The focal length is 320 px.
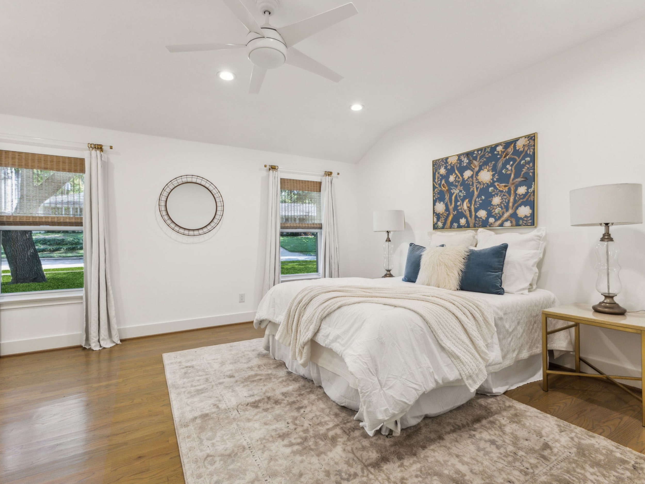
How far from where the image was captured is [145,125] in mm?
3732

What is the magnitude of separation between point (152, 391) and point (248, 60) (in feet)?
9.55

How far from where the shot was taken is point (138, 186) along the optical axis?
151 inches

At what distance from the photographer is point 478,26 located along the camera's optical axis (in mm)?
2555

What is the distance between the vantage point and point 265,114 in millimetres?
3884

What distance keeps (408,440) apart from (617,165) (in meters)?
2.57

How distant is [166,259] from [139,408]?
216cm

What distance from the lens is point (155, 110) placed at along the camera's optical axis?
3.55m

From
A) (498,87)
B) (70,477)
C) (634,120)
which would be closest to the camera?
(70,477)

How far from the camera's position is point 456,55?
292 centimetres

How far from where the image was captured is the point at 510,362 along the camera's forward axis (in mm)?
2340

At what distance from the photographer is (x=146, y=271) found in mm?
3888

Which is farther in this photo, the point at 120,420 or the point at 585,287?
the point at 585,287

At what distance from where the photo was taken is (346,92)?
3.57m

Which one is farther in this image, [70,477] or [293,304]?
[293,304]

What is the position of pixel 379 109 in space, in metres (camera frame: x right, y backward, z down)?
(0.70, -3.99, -1.64)

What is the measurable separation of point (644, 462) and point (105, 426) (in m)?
2.93

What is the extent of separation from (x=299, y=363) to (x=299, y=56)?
2.20 metres

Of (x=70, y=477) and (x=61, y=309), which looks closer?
(x=70, y=477)

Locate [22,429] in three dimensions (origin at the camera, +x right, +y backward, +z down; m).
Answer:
(-1.83, -1.93, 1.14)

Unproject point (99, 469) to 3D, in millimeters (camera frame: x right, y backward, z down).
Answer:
(-1115, -1583, 1132)

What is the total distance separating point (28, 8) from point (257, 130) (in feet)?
7.54

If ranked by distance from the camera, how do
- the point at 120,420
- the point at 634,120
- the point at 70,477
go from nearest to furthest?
1. the point at 70,477
2. the point at 120,420
3. the point at 634,120
